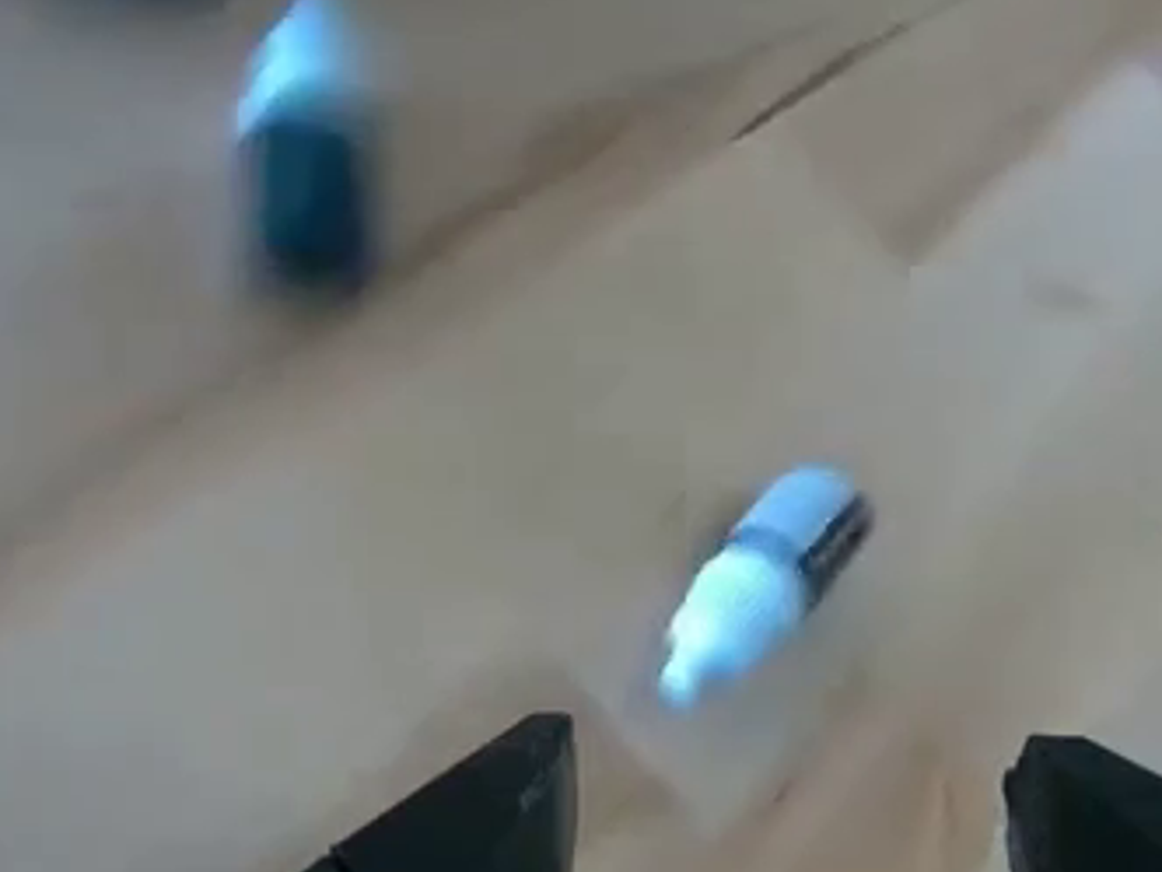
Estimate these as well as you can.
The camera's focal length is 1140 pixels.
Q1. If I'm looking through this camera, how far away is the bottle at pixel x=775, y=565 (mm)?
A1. Approximately 189 millimetres.

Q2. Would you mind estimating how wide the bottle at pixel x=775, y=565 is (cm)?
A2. Maybe 1.8 centimetres.

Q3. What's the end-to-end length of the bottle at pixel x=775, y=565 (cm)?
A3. It's about 5.1 centimetres long.

